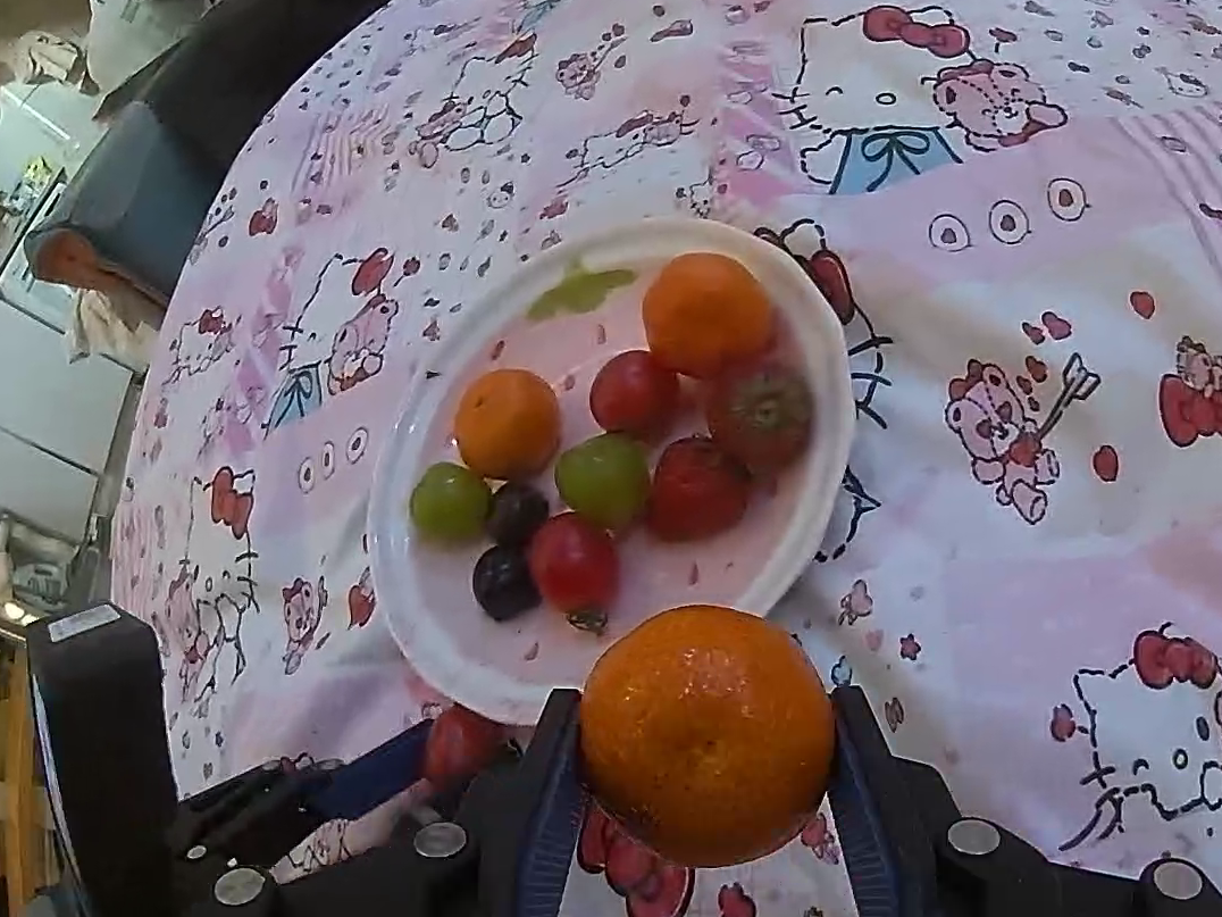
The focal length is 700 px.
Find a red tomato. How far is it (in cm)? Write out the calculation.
Location: (630, 391)
Edges: (592, 383), (677, 401)
Size in pixels = sqrt((677 - 592)**2 + (401 - 383)**2) = 87 px
Actual size ~ 3.1 cm
Distance from the camera = focal length * actual size / size in pixels = 700 * 3.1 / 87 = 24.9 cm
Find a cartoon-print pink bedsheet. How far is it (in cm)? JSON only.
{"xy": [1218, 222], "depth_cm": 16.4}
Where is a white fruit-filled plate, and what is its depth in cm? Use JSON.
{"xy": [497, 668], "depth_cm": 23.2}
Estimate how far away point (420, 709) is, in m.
0.253
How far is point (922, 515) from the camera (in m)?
0.198
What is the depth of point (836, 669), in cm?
19.3
